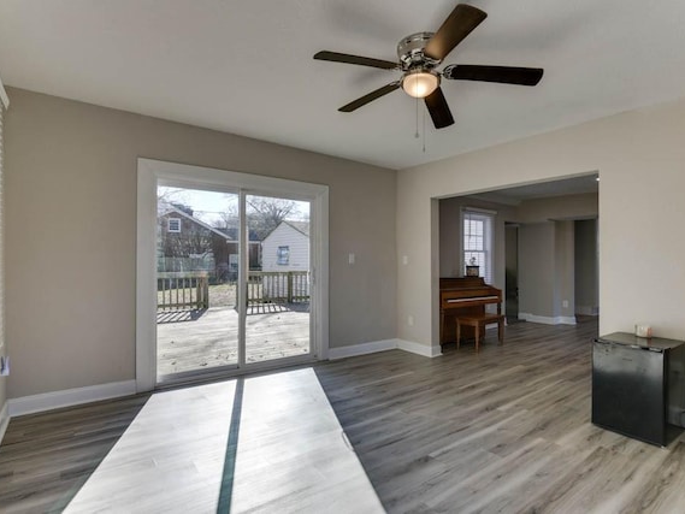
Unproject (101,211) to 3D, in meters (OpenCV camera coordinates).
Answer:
(-2.12, -0.40, 3.23)

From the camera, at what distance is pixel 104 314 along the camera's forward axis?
3234mm

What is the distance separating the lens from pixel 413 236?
5186mm

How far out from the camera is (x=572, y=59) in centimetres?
245

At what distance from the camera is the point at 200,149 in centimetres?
374

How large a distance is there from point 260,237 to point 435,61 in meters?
2.72

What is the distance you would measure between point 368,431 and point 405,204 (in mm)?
3365

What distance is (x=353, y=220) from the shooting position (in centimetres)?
493

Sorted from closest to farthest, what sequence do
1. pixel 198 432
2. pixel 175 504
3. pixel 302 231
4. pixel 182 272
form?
1. pixel 175 504
2. pixel 198 432
3. pixel 182 272
4. pixel 302 231

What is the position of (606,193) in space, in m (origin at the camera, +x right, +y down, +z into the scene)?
(2.30, -0.56, 3.33)

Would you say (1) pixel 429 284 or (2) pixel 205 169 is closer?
(2) pixel 205 169

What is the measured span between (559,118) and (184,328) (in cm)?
409

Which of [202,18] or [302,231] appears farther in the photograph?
[302,231]

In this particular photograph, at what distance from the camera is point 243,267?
13.4 feet

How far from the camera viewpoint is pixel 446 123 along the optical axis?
265 cm

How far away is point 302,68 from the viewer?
2.54 metres

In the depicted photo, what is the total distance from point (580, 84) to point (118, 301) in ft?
13.6

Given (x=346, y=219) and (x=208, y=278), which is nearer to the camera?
(x=208, y=278)

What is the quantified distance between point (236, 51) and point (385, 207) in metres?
3.30

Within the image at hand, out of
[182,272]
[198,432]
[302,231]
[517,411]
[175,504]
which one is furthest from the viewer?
[302,231]

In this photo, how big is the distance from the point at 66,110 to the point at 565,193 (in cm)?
735

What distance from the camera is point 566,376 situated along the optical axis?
13.5 feet

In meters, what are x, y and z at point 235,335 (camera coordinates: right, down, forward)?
(-1.17, 0.85, 4.03)
